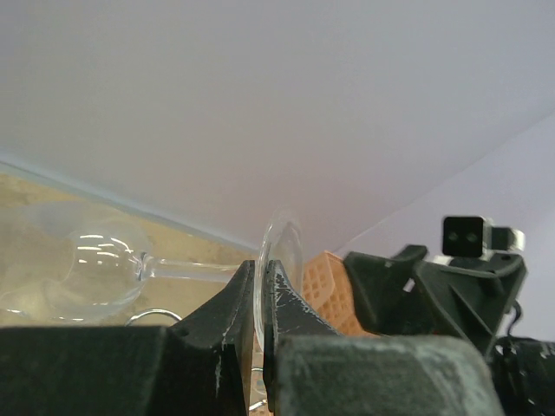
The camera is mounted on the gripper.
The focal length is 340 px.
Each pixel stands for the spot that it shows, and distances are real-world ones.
- Let me check the distance from the point at (195, 180) to the point at (505, 106).
- 0.67 metres
- Give me the depth of the point at (195, 180).
- 0.71 metres
- Am I right that the point at (305, 213) is closer to the camera than the point at (251, 152), or not? (yes/no)
- No
- Say how far the point at (233, 77) is from the point at (305, 213).
- 0.42 metres
